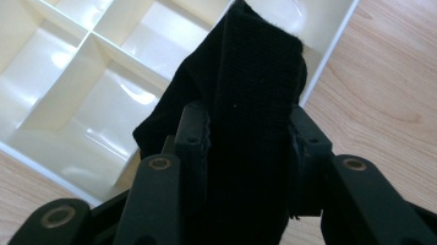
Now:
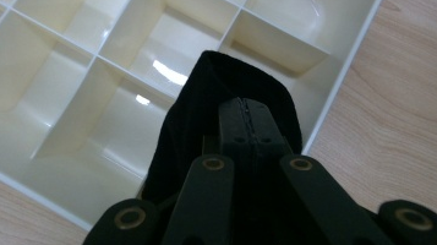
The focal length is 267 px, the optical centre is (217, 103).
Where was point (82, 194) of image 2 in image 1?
[69, 165]
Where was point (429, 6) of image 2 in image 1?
[396, 17]
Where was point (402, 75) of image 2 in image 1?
[371, 76]
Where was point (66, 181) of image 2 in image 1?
[52, 153]
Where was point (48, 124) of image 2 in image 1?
[30, 100]
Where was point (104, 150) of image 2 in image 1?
[88, 130]
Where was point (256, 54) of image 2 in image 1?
hidden
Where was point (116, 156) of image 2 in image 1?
[100, 136]
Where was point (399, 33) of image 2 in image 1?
[370, 39]
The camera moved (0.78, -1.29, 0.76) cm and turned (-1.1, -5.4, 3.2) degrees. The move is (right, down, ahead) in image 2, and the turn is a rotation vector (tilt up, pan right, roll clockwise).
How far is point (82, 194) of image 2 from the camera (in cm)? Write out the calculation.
Same point in image 1: (69, 165)
Lens distortion: small
With the camera's turn undone = (69, 165) rotated by (1.1, 5.4, -3.2) degrees = (104, 164)
Shift in y = 164 − 194 = -30 px
Pixels from centre = 164 − 103 = 61 px
Depth = (focal length × move down − pixels from centre × move ahead) / shift = (267 × (-1.29) − 61 × 0.76) / (-30) = (-344.43 − 46.36) / (-30) = -390.79 / (-30) = 13.0 cm
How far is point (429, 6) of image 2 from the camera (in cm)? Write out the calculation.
Same point in image 1: (396, 17)
Lens distortion: small
With the camera's turn undone = (396, 17) rotated by (1.1, 5.4, -3.2) degrees = (431, -7)
Shift in y = -7 − 6 = -13 px
Pixels from centre = -7 − 103 = -110 px
Depth = (focal length × move down − pixels from centre × move ahead) / shift = (267 × (-1.29) − (-110) × 0.76) / (-13) = (-344.43 − (-83.6)) / (-13) = -260.83 / (-13) = 20.1 cm
